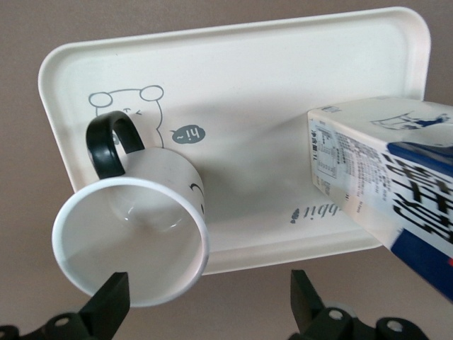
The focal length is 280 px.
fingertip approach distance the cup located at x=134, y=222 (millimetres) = 97
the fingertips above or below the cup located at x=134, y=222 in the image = below
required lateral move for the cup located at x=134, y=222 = left
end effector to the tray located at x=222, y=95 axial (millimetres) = 74
